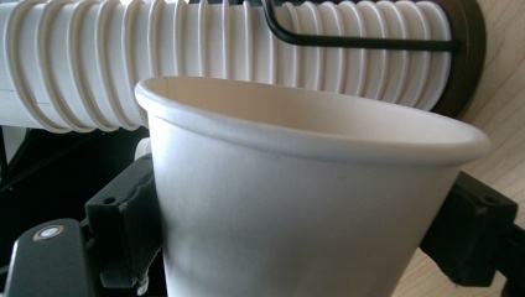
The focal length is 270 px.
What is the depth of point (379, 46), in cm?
15.6
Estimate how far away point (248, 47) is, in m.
0.154
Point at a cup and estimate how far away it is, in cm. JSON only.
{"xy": [296, 203], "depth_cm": 5.1}
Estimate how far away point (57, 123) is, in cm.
17.3
